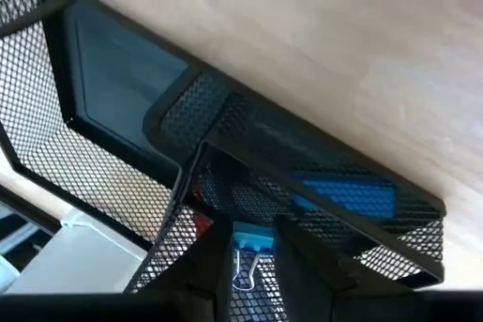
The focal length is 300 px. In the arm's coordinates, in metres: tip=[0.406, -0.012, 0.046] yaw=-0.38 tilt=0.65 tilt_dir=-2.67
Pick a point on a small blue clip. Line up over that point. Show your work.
Small blue clip: pixel (250, 246)
Going straight down, the gripper lands at: (249, 225)
Offset right in the image ≈ 0.004 m
Offset up in the image ≈ -0.001 m
Image right, in the arm's axes = (cos(yaw), sin(yaw)) = (cos(-0.38), sin(-0.38)) = (0.929, -0.371)
Image up, in the arm's axes = (-sin(yaw), cos(yaw)) = (0.371, 0.929)
Move = offset right × image right + offset up × image up = 0.004 × (0.929, -0.371) + (-0.001) × (0.371, 0.929) = (0.003, -0.002) m
Goal = tip + move = (0.406, -0.012) + (0.003, -0.002) = (0.409, -0.014) m
Length of the move = √(0.003² + (-0.002)²) = 0.004 m
Lined up already (within 0.02 m)? 0.004 < 0.02, so yes
